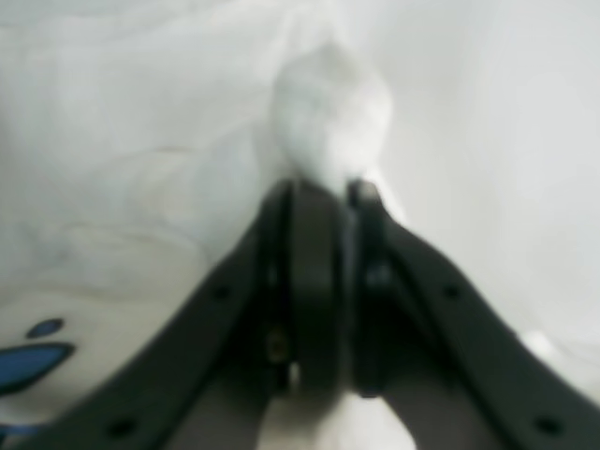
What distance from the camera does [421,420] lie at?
0.268ft

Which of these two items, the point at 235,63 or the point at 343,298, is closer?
the point at 343,298

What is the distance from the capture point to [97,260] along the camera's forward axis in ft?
0.597

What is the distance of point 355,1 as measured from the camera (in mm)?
237

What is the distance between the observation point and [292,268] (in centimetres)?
9.1

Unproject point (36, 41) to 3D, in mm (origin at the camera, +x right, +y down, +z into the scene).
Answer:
(-114, -80, 236)

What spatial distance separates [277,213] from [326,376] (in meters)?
0.033

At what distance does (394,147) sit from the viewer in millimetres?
219

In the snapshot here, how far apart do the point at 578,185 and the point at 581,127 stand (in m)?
0.027

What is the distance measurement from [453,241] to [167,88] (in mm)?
139

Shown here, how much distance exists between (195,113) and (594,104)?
0.174 meters

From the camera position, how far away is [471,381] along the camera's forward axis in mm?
63

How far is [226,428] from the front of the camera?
0.076 metres

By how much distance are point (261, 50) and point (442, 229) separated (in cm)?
11.2

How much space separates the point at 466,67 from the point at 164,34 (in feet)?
0.441

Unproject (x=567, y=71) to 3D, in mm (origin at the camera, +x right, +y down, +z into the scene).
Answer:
(119, -68, 221)

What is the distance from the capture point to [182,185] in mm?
185

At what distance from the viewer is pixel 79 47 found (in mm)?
235

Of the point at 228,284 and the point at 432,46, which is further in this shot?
the point at 432,46

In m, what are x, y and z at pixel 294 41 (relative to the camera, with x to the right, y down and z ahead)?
(-0.002, -0.081, 0.233)
